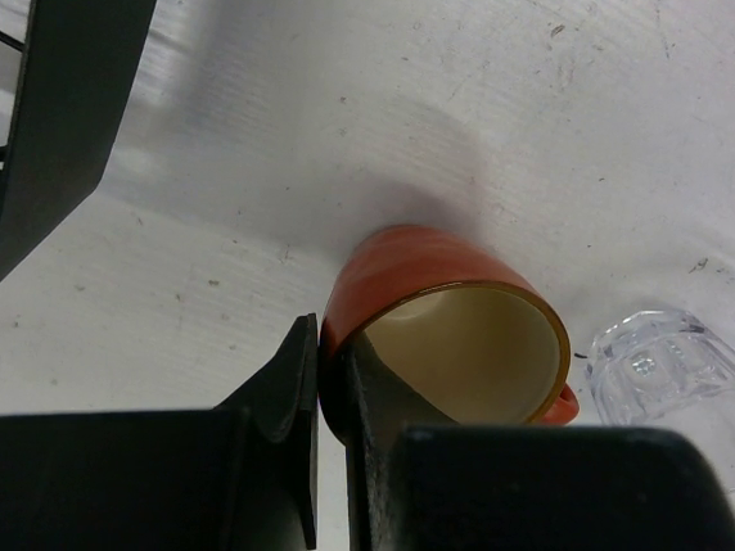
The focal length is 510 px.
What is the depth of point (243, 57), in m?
0.140
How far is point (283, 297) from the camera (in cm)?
18.6
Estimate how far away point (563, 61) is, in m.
0.138
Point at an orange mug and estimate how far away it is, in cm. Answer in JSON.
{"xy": [450, 319], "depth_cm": 16.8}
